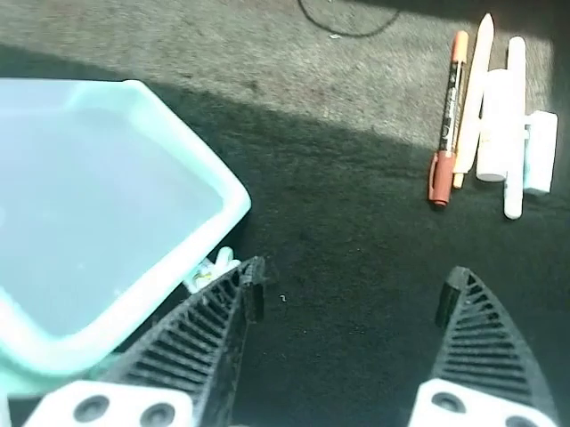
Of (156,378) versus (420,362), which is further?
(420,362)

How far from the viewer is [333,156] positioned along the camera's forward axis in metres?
0.313

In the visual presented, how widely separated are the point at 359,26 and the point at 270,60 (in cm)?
7.9

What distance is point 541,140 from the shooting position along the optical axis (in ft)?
1.007

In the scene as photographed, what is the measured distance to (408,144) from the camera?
12.40 inches

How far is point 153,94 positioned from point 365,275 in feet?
0.701

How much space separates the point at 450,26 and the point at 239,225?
0.239 meters

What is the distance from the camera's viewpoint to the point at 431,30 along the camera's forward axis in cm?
33.3

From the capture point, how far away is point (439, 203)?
304 millimetres

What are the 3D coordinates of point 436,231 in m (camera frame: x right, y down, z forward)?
(0.106, 0.013, 0.303)

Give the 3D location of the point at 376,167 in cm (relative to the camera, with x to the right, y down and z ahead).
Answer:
(6.2, -3.6, 31.2)

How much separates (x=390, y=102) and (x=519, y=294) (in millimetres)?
174

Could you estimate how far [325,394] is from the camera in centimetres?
28.1

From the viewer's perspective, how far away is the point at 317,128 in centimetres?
31.7

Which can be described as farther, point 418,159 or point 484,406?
point 418,159

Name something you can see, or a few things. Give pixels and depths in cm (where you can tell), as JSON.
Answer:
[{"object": "brown pen", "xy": [449, 116], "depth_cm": 31.8}, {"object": "pouch", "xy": [97, 196]}]

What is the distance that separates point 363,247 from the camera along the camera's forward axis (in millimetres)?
301
